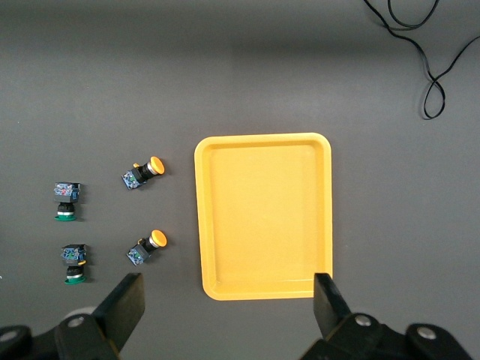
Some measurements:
Quick one: is the yellow tray seen at x=264, y=185 under 0.44 m wide?
=> Yes.
Estimate the camera's range to the yellow tray seen at x=264, y=185. Use m.
=> 0.596 m.
